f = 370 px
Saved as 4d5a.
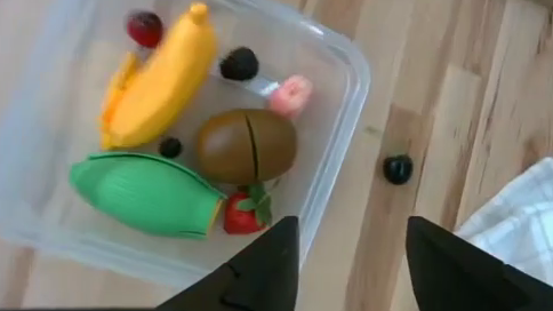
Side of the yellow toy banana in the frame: left.
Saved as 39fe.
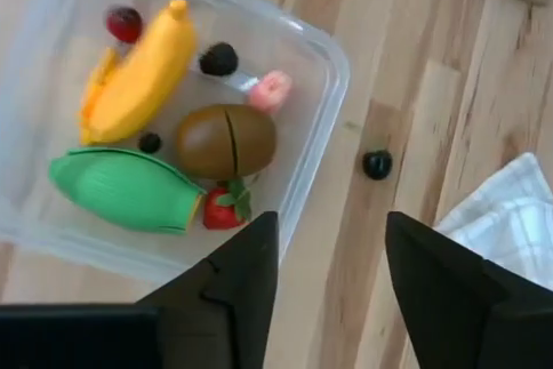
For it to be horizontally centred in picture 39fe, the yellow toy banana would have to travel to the right.
